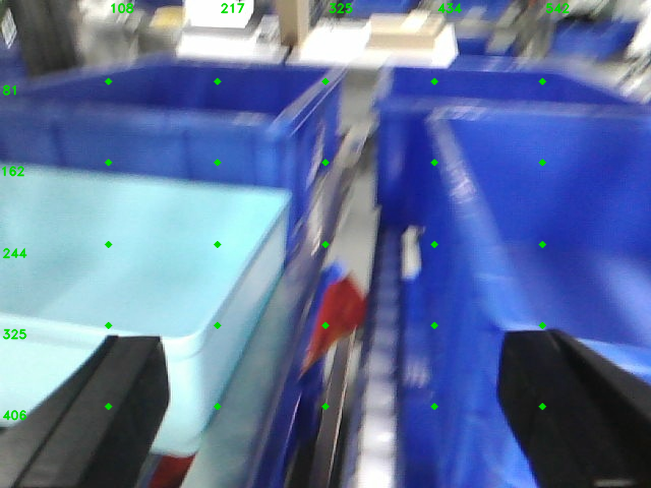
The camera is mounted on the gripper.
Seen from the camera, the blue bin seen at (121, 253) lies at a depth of 556 mm.
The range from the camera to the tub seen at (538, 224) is 612 mm.
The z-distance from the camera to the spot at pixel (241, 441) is 326 mm.
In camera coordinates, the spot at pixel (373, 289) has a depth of 558 mm.
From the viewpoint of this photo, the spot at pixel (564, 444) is 91 mm away.
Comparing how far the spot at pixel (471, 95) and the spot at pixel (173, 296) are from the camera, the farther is the spot at pixel (471, 95).
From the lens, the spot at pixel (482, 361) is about 262 mm away.
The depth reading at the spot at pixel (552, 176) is 581 mm.
